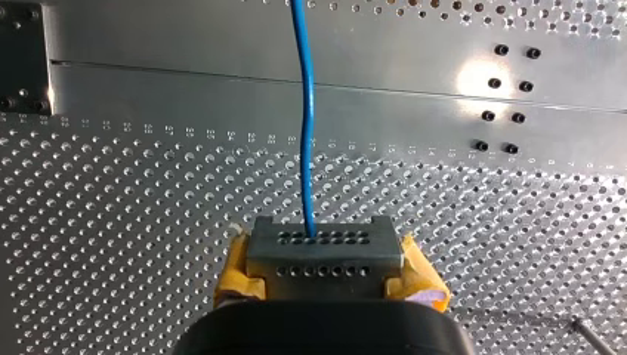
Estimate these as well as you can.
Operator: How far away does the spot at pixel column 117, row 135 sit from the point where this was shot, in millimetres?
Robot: 436
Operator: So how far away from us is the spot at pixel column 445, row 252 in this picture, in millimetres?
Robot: 477
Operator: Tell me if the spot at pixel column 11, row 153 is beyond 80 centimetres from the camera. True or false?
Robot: false
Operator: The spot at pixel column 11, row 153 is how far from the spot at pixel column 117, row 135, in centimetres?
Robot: 11
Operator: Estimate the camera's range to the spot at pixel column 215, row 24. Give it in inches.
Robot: 16
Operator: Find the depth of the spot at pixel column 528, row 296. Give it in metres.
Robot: 0.49
